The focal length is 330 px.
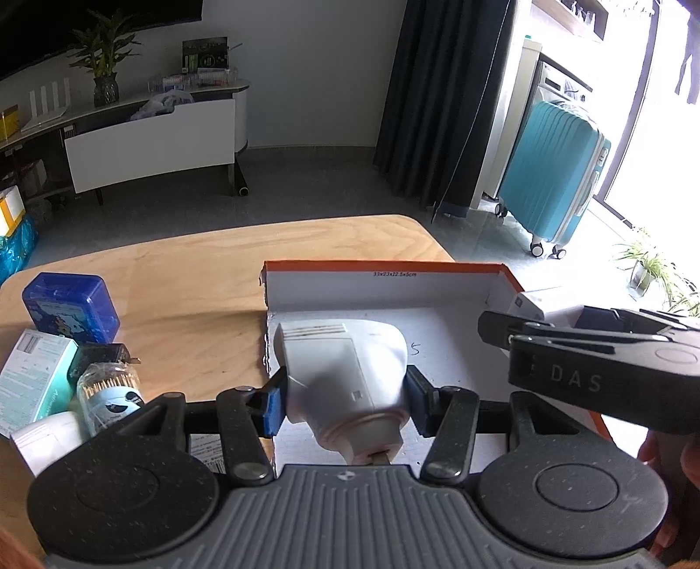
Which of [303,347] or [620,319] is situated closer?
[303,347]

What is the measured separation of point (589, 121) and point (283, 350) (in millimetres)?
1353

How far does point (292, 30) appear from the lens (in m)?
1.04

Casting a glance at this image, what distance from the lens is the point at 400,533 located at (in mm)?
44

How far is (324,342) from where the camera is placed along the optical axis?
0.12m

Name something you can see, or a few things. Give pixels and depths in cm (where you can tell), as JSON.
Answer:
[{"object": "toothpick jar", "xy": [110, 394], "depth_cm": 15.1}, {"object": "open orange-edged cardboard box", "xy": [385, 280], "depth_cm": 28.3}, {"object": "blue plastic case", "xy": [72, 307], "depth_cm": 18.4}, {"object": "wooden table", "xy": [184, 280], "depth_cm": 29.3}, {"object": "teal-and-white carton", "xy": [31, 381]}]

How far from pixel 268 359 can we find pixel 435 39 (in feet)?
4.33

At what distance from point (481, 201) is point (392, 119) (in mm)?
612

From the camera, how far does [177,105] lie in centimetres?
78.7

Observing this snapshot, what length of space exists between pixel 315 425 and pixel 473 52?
4.066ft

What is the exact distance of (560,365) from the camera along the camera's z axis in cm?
9.4

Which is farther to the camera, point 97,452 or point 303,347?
point 303,347

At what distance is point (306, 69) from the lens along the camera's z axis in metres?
1.20

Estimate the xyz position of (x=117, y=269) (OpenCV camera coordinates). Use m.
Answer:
(-0.252, -0.033, 0.288)

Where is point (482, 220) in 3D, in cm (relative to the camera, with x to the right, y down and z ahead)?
(60.3, -36.0, 136.8)

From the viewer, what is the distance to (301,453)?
19.3 centimetres

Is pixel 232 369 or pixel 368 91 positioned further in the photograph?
pixel 368 91

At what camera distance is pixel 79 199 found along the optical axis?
3.513 ft
